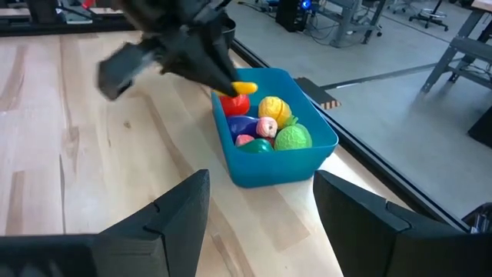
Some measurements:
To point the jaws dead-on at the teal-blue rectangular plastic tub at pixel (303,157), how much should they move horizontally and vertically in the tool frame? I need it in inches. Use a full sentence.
The in-plane displacement from the gripper axis to the teal-blue rectangular plastic tub at pixel (303,157) amounts to 2.1 in to the right and 2.5 in down.

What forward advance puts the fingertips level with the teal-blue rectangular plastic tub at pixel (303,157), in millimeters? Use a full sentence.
The remaining forward travel before the fingers are even with the teal-blue rectangular plastic tub at pixel (303,157) is 156 mm.

